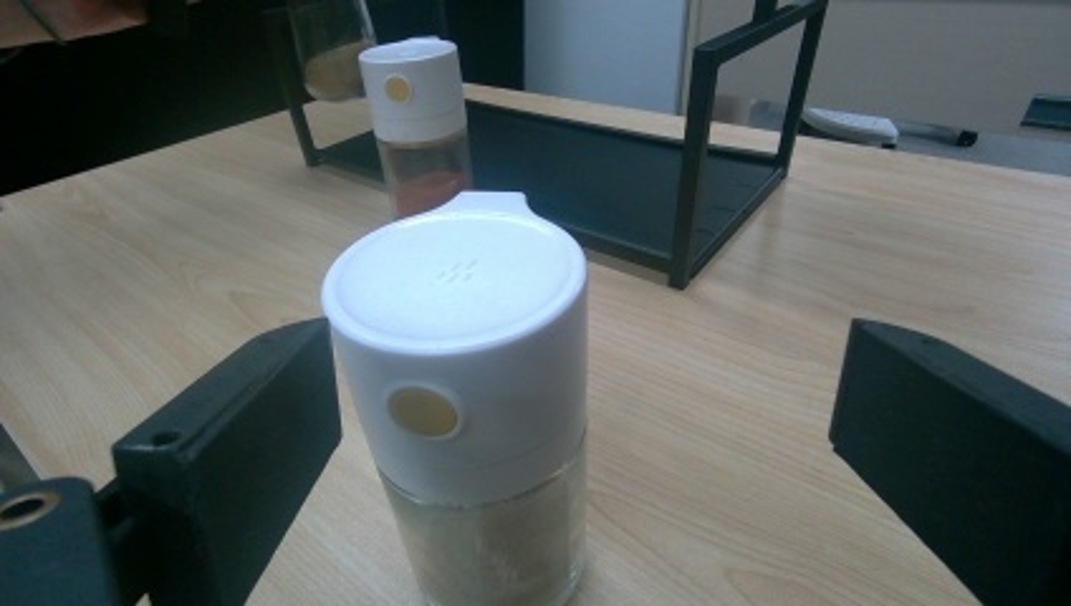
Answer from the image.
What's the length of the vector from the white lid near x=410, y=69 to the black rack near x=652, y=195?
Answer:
8 in
